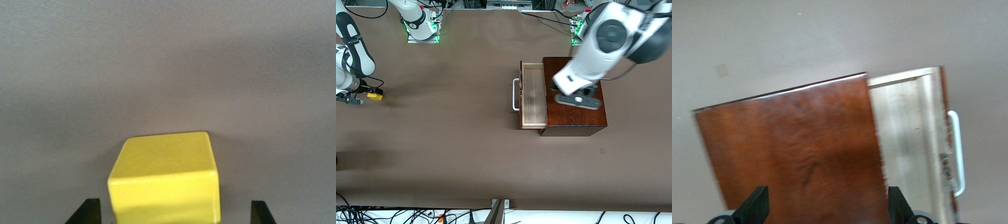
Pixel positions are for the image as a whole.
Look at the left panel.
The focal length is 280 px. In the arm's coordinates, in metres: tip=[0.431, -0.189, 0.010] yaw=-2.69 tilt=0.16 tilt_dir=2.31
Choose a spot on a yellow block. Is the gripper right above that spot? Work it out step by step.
Yellow block: at (167, 197)
Going straight down, the gripper lands at: (178, 209)
Offset right in the picture ≈ -0.003 m
Offset up in the picture ≈ 0.027 m
Picture right, in the arm's axes = (cos(yaw), sin(yaw)) = (cos(-2.69), sin(-2.69)) = (-0.900, -0.436)
Picture up, in the arm's axes = (-sin(yaw), cos(yaw)) = (0.436, -0.900)
Move = offset right × picture right + offset up × picture up = -0.003 × (-0.900, -0.436) + 0.027 × (0.436, -0.900) = (0.014, -0.023) m
Goal = tip + move = (0.431, -0.189) + (0.014, -0.023) = (0.445, -0.212) m
Distance to move = √(0.014² + (-0.023)²) = 0.027 m
Lined up (within 0.02 m)? 0.027 ≥ 0.02, so no
